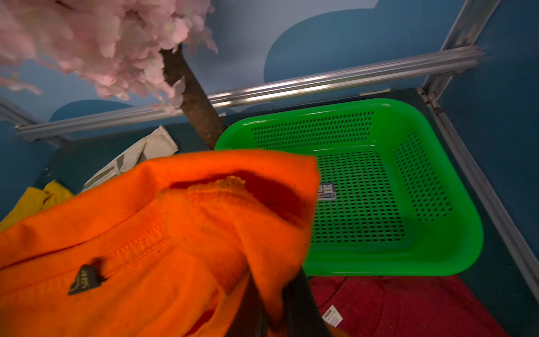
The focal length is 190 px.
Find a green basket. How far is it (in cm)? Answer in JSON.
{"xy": [379, 263], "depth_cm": 24.0}
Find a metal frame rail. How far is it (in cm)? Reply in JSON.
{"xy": [320, 81], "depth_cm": 44.3}
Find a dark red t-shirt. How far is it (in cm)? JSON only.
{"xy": [409, 306], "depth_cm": 27.2}
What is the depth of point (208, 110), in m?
0.352
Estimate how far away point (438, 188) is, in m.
0.273
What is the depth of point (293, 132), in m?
0.404
